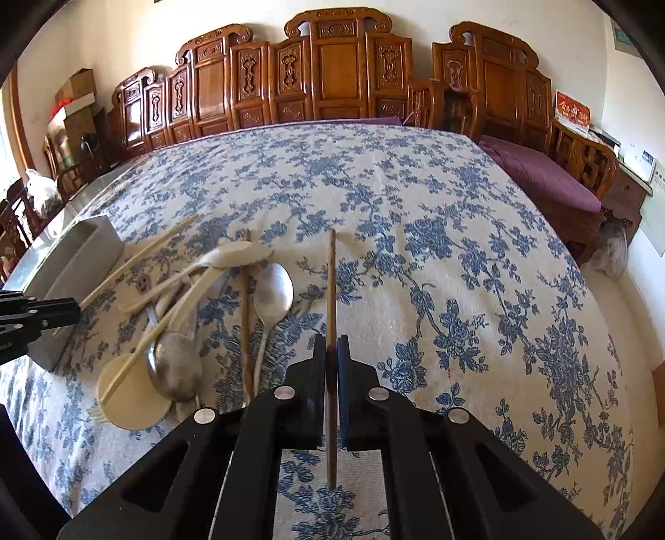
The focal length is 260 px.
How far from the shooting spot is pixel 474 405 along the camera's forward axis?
0.125m

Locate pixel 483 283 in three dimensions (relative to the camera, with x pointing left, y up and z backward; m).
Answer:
(-0.129, -0.003, -0.190)

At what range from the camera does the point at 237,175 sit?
371mm

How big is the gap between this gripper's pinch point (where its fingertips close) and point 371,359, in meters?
0.038

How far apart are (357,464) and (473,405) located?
0.253 ft

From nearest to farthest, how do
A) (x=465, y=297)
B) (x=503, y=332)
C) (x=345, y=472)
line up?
1. (x=345, y=472)
2. (x=503, y=332)
3. (x=465, y=297)

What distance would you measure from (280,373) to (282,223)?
0.162 metres

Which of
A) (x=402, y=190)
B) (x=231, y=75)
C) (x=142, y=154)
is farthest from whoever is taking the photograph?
(x=142, y=154)

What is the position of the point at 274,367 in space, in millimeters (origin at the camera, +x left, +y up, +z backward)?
(36, -55, -154)

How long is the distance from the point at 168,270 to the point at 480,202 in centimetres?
37.5

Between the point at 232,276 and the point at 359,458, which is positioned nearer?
the point at 359,458

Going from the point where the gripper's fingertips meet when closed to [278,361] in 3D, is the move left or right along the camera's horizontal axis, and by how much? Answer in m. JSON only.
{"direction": "left", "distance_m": 0.035}

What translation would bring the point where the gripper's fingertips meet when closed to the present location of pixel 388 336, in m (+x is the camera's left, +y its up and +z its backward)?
(-0.037, -0.001, -0.036)

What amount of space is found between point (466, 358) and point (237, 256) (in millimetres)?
186

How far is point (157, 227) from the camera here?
287 millimetres

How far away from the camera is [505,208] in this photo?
272mm

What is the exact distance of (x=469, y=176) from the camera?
334mm

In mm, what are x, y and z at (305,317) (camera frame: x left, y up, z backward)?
(18, -26, -180)

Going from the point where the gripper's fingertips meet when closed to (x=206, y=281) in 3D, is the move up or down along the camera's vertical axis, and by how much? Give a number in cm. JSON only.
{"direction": "up", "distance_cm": 3.6}

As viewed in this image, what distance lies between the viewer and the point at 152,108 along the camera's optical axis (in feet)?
3.523

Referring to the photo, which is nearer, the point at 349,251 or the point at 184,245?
the point at 349,251

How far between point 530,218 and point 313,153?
1.192 feet

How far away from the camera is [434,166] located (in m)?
0.356

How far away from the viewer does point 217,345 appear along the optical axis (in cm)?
16.6

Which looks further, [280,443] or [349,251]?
[349,251]

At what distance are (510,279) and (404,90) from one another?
3.847 feet

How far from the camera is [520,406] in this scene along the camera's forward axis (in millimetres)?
117
